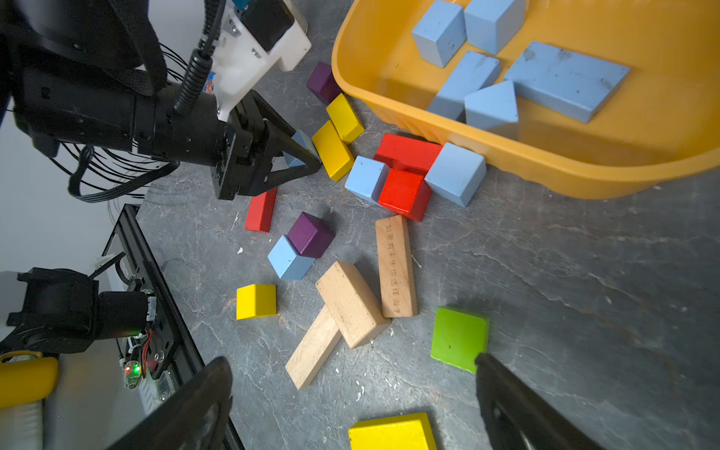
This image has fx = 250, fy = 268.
sideways alignment to the yellow block @ <393, 433> (cm; positive means left) ... -2.8
the yellow plastic tub @ <651, 138> horizontal offset from tool tip (cm; positive means left) ... -17.4
remaining TCP advance to the green cube @ <461, 329> (cm) ... 4.9
